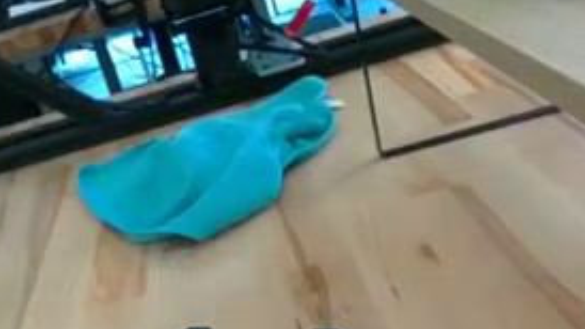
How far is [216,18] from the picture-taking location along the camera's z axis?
28.22 inches

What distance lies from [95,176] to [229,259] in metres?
0.222

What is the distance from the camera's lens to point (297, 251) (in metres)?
0.444

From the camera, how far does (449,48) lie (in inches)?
28.60

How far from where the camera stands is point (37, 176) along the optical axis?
0.684m

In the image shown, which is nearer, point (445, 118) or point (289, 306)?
point (289, 306)

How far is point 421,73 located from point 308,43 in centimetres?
14.7

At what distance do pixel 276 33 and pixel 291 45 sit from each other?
23 mm

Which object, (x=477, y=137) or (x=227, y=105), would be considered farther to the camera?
(x=227, y=105)

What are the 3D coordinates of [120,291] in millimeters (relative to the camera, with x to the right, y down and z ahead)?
(-114, 84, 446)

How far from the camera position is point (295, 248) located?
44.7 centimetres

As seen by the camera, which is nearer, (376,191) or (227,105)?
(376,191)

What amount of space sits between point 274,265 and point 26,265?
206 millimetres

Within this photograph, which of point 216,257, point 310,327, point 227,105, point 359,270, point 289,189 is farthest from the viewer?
point 227,105

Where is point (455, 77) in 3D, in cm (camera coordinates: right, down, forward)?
(14.3, -7.5, 65.0)

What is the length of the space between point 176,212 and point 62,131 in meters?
0.278

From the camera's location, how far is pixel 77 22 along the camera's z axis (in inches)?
26.96

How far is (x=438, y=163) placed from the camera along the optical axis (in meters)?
0.511

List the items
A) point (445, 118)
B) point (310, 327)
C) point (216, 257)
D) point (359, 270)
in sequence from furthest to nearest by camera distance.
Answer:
point (445, 118) > point (216, 257) > point (359, 270) > point (310, 327)

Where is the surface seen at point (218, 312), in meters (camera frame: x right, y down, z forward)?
(-0.044, 0.087, 0.400)

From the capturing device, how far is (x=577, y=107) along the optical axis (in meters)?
0.208

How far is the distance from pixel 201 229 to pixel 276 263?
70 millimetres

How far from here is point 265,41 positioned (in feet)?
2.520
